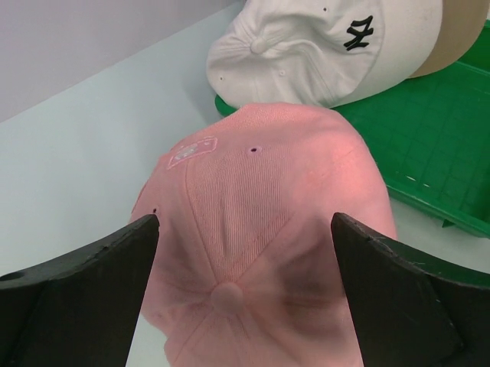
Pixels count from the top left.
Would pulling the pink cap @ (246, 195) toward the tan cap @ (463, 15) mean dragging it to the left in the image?
a: yes
b: no
-> b
Pushing the pink cap @ (246, 195) away from the tan cap @ (463, 15): right or left, camera view?
a: right
b: left
-> b
Compared with the tan cap @ (463, 15), does the pink cap @ (246, 195) need the focus ring turned more toward infinity?
a: yes
b: no
-> b
